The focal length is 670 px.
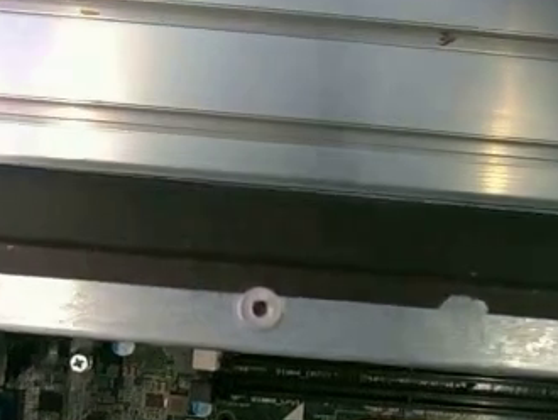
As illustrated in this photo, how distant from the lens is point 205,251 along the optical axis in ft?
0.243

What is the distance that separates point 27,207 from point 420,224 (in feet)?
0.143

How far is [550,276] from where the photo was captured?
7.7 centimetres

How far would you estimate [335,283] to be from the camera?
7.6 cm

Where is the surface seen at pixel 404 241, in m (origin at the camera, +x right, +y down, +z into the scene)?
(0.014, 0.004, 0.076)

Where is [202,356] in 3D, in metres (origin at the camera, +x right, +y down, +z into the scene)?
(-0.024, 0.045, 0.202)

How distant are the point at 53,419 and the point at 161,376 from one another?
0.039 meters

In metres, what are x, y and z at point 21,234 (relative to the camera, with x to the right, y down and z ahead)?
(-0.028, 0.003, 0.072)

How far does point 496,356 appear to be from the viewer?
0.078 metres

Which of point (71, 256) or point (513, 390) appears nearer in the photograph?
point (71, 256)

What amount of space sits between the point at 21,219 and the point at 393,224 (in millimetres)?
41

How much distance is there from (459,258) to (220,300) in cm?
2.7

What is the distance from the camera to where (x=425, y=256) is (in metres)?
0.076

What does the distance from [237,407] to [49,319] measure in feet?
0.519

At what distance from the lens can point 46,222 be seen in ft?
0.237

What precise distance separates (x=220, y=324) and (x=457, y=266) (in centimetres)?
2.7

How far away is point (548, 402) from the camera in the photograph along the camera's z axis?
22.8 centimetres

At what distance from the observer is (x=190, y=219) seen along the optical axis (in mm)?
74

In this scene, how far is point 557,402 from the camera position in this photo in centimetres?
22.7
